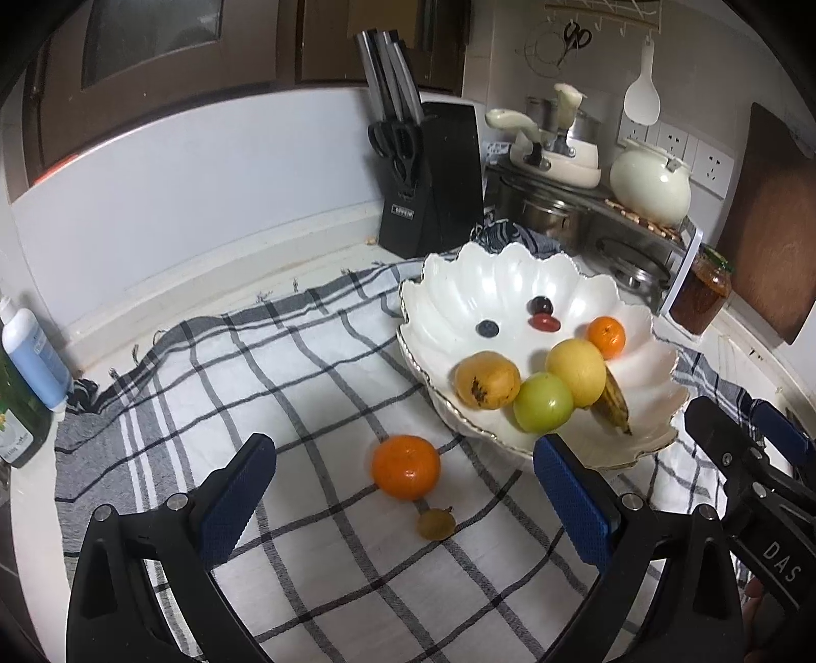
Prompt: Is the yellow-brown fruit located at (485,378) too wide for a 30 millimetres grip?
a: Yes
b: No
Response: a

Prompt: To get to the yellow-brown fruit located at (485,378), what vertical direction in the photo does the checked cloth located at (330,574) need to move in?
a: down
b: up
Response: b

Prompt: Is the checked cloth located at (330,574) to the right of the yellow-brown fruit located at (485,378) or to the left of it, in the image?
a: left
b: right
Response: a

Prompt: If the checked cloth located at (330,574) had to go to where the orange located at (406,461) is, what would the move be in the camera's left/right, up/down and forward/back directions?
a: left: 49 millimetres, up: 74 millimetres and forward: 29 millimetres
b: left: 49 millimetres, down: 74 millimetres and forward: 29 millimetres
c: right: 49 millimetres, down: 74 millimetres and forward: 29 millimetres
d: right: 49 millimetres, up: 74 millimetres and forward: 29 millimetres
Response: d

